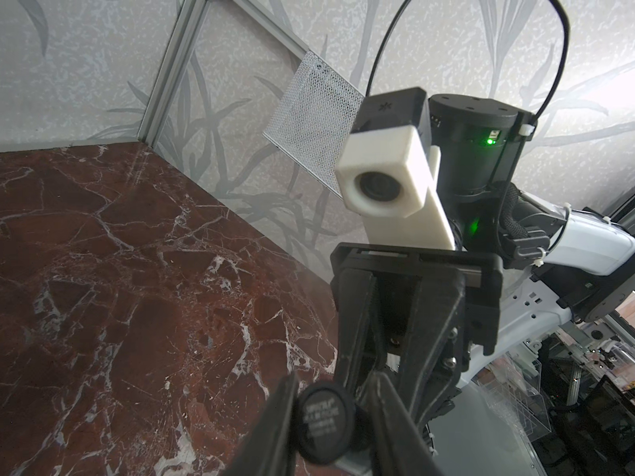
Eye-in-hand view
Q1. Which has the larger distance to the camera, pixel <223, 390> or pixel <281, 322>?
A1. pixel <281, 322>

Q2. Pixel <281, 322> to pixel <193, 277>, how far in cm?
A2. 17.3 cm

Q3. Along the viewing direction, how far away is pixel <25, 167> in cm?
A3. 43.0 cm

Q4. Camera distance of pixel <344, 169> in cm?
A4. 10.9 cm

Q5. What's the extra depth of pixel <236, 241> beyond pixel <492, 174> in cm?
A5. 43.5 cm

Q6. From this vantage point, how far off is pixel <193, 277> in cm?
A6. 46.7 cm

